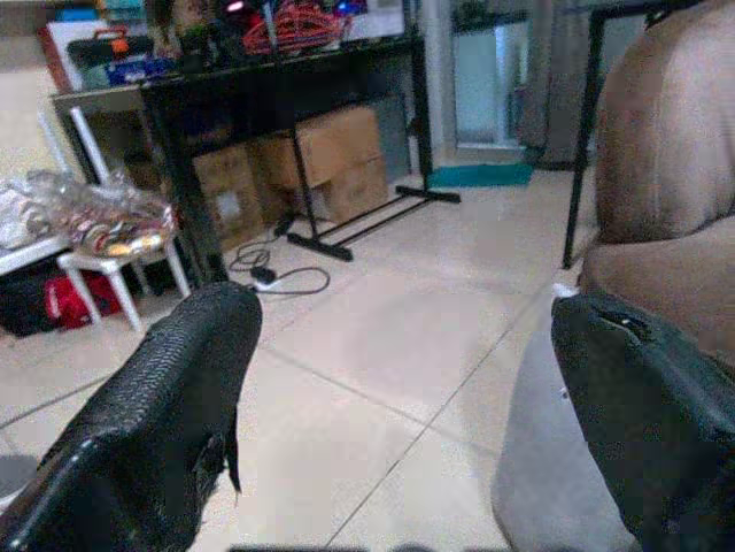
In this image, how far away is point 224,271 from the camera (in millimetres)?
1629

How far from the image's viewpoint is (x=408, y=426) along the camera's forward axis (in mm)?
972

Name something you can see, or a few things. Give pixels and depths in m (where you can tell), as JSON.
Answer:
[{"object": "small white stool", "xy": [109, 263], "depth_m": 1.347}, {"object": "dark worktop", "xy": [289, 64]}, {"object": "cable", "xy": [281, 277]}]

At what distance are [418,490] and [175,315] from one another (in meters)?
0.859

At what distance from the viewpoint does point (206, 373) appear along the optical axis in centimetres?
7.2

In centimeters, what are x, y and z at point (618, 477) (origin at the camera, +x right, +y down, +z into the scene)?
(4.2, 3.4, 8.0)

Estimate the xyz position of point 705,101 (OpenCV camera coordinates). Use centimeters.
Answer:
(51.1, -26.9, 71.6)

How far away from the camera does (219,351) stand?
77 millimetres

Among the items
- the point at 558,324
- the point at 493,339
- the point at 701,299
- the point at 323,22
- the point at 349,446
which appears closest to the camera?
the point at 558,324

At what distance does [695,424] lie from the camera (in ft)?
0.203

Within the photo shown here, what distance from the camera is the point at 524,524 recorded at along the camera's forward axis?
0.660 m

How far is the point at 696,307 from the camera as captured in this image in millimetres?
579

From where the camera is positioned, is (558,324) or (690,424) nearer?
(690,424)

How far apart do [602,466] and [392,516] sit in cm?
81.3

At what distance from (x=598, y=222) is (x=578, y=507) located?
1.430 feet

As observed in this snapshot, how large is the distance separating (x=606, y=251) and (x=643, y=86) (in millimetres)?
251

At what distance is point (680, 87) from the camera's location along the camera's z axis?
69.7 centimetres

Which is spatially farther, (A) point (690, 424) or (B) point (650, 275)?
(B) point (650, 275)
